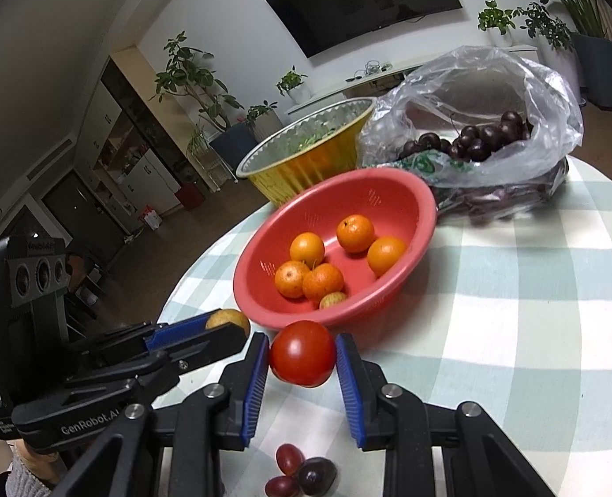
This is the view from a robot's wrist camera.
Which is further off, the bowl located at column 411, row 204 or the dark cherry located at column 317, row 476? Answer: bowl
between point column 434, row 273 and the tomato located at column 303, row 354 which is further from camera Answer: point column 434, row 273
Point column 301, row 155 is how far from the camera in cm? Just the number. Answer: 30.0
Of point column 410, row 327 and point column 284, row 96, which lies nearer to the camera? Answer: point column 410, row 327
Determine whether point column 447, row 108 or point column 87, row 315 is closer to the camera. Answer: point column 447, row 108
